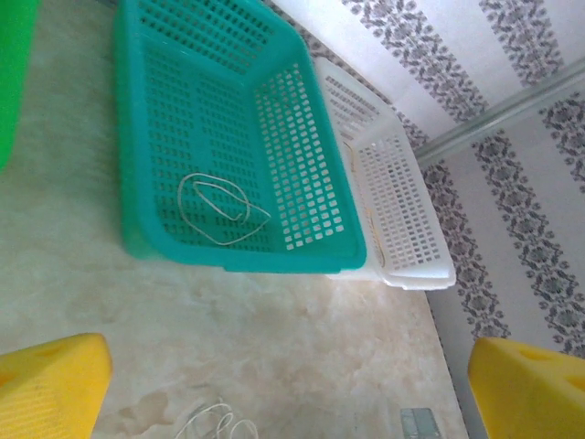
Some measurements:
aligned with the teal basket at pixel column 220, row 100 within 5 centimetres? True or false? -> False
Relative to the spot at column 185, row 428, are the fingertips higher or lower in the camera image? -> Higher
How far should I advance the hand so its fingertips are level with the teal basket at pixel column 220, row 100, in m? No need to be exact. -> ~0.44 metres
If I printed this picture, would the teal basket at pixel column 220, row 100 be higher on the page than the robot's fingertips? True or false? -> True
